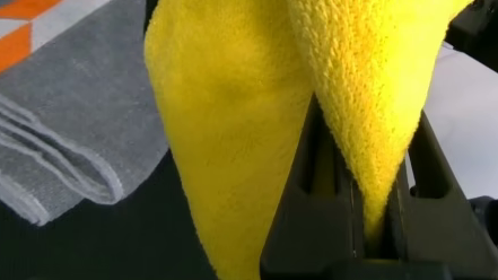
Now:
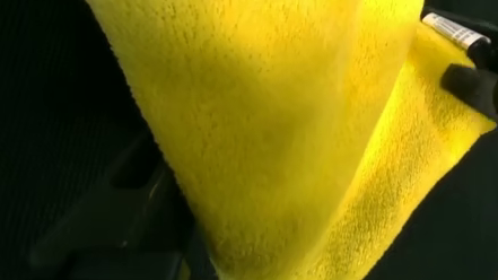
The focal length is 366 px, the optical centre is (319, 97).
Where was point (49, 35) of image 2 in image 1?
out of view
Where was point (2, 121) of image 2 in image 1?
out of view
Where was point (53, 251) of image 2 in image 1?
on the gripper
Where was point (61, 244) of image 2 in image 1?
on the gripper
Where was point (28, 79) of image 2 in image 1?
out of view
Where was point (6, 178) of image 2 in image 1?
out of view
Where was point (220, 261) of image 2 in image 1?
on the gripper
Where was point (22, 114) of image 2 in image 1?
out of view
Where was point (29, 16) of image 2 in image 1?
out of view
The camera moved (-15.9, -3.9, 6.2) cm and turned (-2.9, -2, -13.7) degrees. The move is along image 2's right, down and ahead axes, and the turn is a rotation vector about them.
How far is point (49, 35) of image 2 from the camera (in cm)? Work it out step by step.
In image 1: out of view, so can't triangulate
Estimated depth ~ 12.3 cm
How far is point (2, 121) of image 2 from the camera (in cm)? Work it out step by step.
In image 1: out of view, so can't triangulate
Estimated depth ~ 11.3 cm
